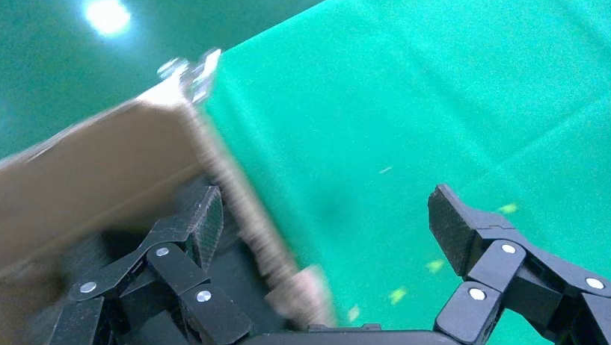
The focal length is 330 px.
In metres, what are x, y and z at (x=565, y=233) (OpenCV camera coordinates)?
(0.334, 0.078, 0.414)

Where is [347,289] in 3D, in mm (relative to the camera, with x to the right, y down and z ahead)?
(50, 140, 385)

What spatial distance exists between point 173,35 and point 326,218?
1.012 ft

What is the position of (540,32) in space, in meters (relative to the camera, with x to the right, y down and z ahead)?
(0.339, -0.203, 0.471)

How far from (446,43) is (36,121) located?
53.9cm

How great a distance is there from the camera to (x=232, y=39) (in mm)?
431

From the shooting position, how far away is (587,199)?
16.76 inches

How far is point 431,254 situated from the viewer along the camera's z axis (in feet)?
1.311

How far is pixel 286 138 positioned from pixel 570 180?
0.381 metres

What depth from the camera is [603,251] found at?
0.411 metres

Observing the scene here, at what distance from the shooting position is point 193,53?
42.3cm

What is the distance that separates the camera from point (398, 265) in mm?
394

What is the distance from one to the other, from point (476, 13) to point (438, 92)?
0.140 meters

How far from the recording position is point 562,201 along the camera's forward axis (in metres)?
0.423

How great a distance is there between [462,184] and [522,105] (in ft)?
0.480

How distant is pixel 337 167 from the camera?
411 mm

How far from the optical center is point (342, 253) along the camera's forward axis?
0.392m

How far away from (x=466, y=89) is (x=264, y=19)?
29.0cm
